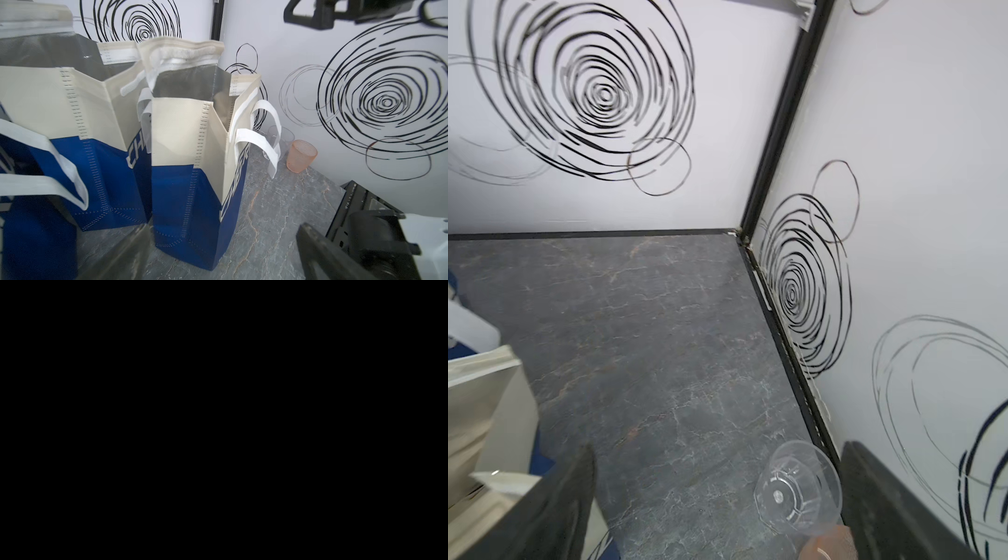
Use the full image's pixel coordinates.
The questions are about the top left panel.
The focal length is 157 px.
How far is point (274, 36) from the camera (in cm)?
56.1
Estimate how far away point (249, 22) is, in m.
0.612
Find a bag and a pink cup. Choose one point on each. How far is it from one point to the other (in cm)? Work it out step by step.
Bag: at (194, 145), depth ≈ 16.9 cm
Pink cup: at (301, 156), depth ≈ 45.4 cm
Difference across the image ≈ 26.3 cm
Depth difference = 45.4 - 16.9 = 28.5 cm
Total distance = √(difference across the image² + depth difference²) = √(26.3² + 28.5²) = 38.8 cm
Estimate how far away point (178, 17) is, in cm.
61.4
